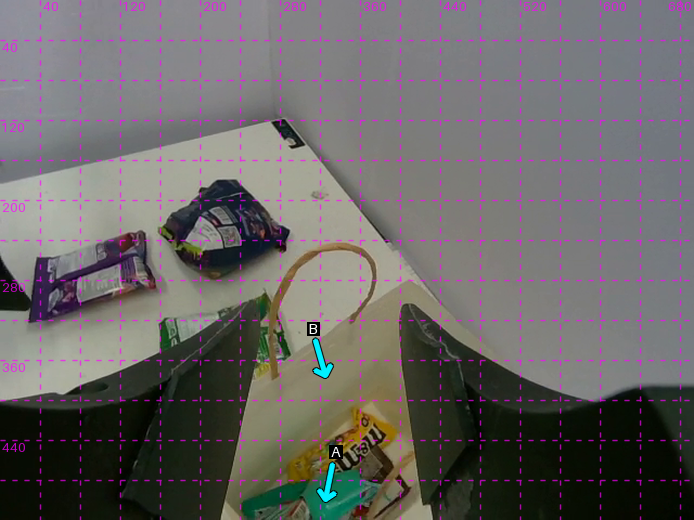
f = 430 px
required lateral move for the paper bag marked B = left
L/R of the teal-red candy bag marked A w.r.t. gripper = left
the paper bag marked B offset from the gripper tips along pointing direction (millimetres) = 85
